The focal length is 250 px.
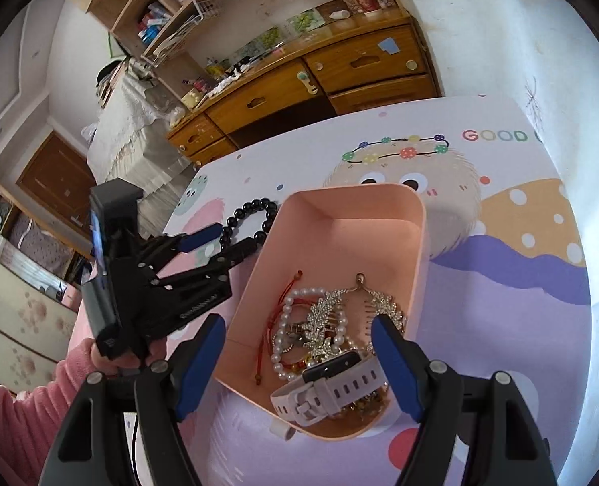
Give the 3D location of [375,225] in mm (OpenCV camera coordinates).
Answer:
(68, -16, 212)

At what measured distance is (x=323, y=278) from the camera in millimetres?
212

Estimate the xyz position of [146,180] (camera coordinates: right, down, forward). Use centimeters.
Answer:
(-93.5, -39.4, 126.1)

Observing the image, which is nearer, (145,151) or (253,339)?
(253,339)

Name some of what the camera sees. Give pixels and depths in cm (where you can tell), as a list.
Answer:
- pearl bracelet [284, 336]
- red cord [272, 320]
- white-strapped watch [328, 388]: 10.2 cm
- pink sleeve [32, 422]

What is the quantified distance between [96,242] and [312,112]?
2.726 ft

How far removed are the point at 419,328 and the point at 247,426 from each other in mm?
169

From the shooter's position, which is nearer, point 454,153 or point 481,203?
point 481,203

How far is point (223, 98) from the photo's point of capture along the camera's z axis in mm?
782

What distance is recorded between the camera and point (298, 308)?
8.00 inches

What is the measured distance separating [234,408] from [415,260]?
0.209 meters

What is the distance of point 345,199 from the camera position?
0.675 feet

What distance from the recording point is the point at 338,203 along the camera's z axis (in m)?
0.215

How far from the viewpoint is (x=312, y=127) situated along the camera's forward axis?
1.231 ft

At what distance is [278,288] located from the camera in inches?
8.45

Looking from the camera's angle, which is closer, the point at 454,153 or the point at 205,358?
the point at 205,358

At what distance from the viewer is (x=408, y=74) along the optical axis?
0.529 meters

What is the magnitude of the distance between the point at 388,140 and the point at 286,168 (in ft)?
0.491
